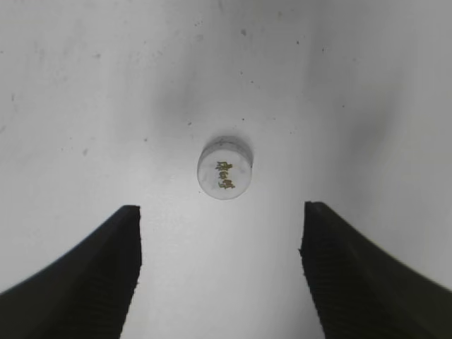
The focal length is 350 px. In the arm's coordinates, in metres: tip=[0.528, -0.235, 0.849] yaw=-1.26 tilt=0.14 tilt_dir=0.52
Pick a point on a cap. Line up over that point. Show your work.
Cap: at (224, 169)
Spot straight below the gripper: (225, 172)
Error right in the picture ≈ 0.000 m
Error up in the picture ≈ 0.001 m
Picture right, in the arm's axes = (cos(yaw), sin(yaw)) = (cos(-1.26), sin(-1.26)) = (0.306, -0.952)
Picture up, in the arm's axes = (-sin(yaw), cos(yaw)) = (0.952, 0.306)
Move = error right × picture right + error up × picture up = 0.000 × (0.306, -0.952) + 0.001 × (0.952, 0.306) = (0.001, 0.000) m
New position = tip + move = (0.528, -0.235) + (0.001, 0.000) = (0.529, -0.235) m
Distance to move = √(0.001² + 0.000²) = 0.001 m
Lined up to begin with (within 0.02 m)? 0.001 < 0.02, so yes
